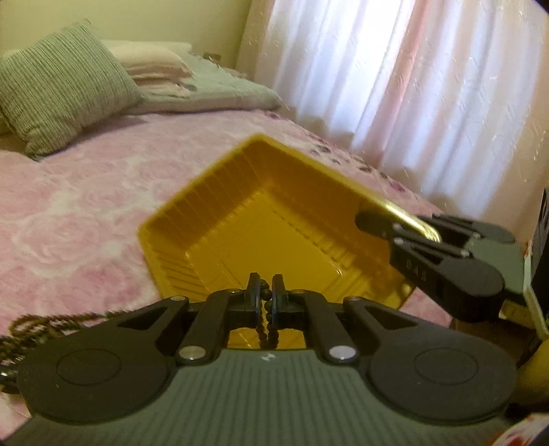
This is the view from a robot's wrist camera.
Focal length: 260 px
In this image, the depth of the pink bed cover located at (86, 206) is roughly 345 mm.
The distance from the camera to the point at (311, 26) is 1365 mm.
Of the point at (326, 113) and the point at (73, 102), the one farther from the camera is the point at (326, 113).
The estimated distance from the point at (73, 102) to the pink bed cover located at (86, 206) is 329 mm.
